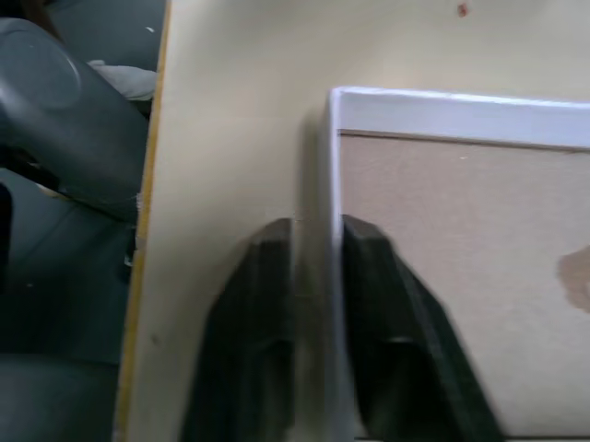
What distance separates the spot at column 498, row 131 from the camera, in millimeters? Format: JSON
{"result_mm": 117}
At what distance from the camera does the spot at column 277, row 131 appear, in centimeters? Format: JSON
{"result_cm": 12.5}
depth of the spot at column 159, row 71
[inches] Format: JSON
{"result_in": 5.1}
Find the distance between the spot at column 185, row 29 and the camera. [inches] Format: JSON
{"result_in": 5.5}
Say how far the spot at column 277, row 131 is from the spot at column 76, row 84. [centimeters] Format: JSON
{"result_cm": 23.4}
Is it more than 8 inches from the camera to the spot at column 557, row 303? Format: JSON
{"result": false}
